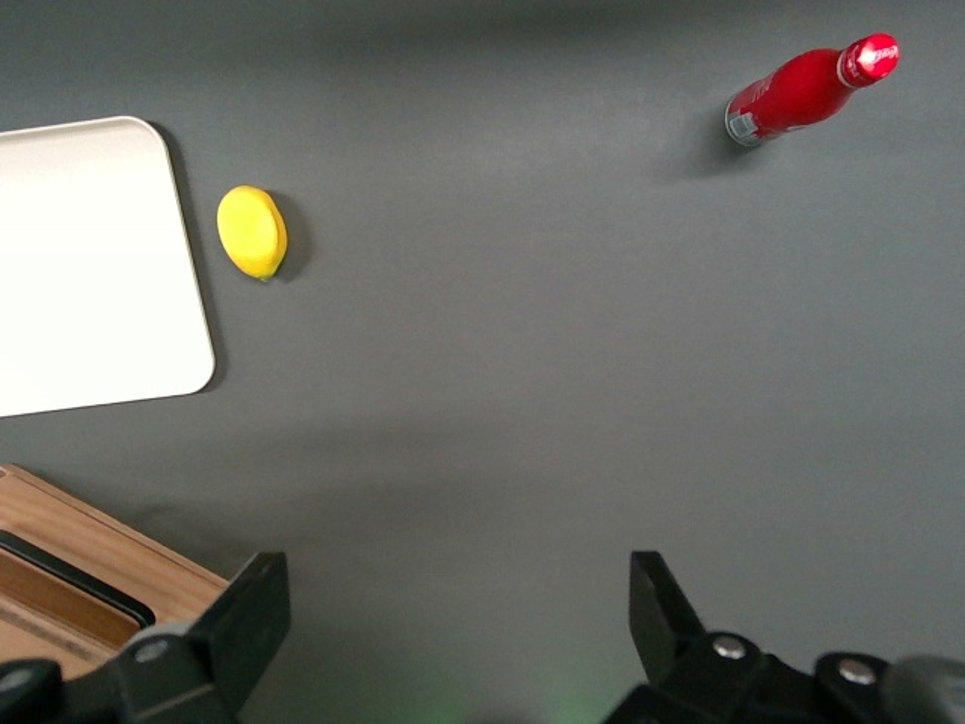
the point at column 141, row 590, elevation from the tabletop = 0.076 m
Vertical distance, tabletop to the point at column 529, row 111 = 0.000 m
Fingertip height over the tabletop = 0.442 m
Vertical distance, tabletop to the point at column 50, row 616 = 0.146 m
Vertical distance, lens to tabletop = 0.583 m
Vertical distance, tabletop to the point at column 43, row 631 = 0.162 m
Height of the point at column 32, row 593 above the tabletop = 0.135 m
